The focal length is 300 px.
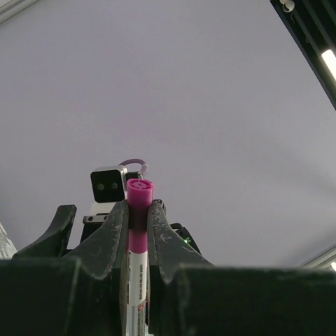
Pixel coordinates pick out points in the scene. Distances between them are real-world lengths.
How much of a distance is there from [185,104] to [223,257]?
0.444 m

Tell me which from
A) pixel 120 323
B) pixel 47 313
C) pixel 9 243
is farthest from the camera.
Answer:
pixel 9 243

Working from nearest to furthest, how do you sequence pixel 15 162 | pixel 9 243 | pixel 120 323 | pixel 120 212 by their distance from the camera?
1. pixel 120 323
2. pixel 120 212
3. pixel 9 243
4. pixel 15 162

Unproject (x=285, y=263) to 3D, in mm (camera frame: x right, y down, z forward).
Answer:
(330, 271, 878)

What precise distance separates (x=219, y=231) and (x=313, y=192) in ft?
0.943

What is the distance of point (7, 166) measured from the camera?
2.610ft

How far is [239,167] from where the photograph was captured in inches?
34.03

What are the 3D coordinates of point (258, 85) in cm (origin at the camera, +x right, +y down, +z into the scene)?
(25.3, -23.3, 87.2)

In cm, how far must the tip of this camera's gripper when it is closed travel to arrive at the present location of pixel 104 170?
22.4

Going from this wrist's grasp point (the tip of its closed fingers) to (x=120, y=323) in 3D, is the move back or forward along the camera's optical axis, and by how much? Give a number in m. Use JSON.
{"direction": "back", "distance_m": 0.084}

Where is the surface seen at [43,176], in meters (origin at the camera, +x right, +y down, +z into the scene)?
(-0.345, 0.024, 0.807)

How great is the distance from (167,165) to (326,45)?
7.522 ft

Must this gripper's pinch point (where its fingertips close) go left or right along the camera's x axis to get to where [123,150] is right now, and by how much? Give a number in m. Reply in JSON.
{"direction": "left", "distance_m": 0.109}

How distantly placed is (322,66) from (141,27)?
7.649 ft

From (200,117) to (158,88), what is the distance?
5.57 inches

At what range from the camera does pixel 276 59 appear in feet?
2.880

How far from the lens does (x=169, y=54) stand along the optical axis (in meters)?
0.847

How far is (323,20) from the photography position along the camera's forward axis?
246.1 cm

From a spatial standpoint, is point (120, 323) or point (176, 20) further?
point (176, 20)

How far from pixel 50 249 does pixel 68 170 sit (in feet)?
1.861

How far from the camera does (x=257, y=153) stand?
2.854ft

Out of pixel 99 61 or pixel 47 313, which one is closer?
pixel 47 313

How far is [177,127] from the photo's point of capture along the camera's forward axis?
848 millimetres

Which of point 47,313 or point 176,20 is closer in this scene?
point 47,313

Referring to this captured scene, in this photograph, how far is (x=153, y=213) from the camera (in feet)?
0.404

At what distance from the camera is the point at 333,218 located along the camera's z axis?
892 mm

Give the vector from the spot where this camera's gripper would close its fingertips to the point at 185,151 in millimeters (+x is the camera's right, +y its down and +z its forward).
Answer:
(61, -66, 701)
